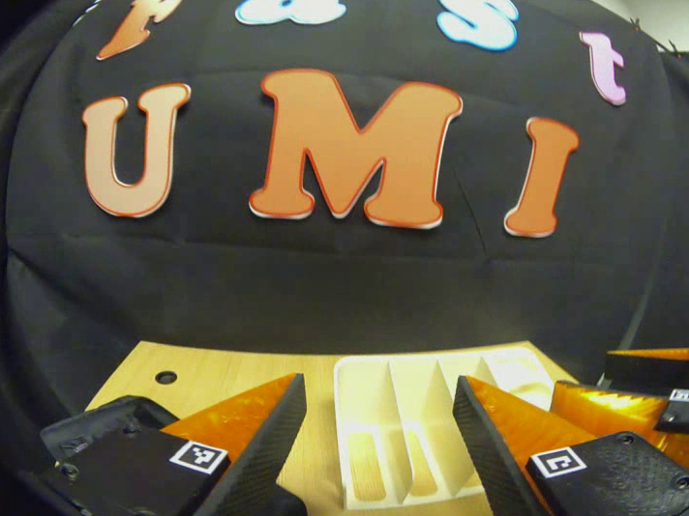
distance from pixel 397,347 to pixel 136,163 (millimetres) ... 734
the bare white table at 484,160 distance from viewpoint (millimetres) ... not in view
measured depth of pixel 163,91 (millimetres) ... 431
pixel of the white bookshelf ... can't see any white bookshelf
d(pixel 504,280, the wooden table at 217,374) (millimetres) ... 688
